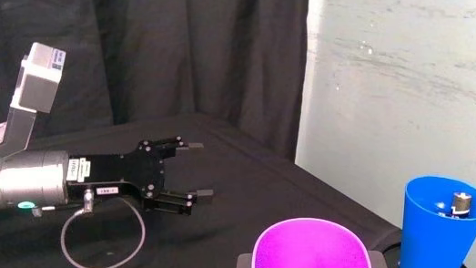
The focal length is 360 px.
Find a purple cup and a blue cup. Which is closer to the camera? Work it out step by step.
Purple cup: pixel (311, 263), depth ≈ 16.9 cm
Blue cup: pixel (436, 241), depth ≈ 26.5 cm
Compare the depths: 16.9 < 26.5
Closer: purple cup
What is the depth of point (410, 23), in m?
0.757
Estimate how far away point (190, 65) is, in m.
0.858
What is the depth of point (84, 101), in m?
0.751
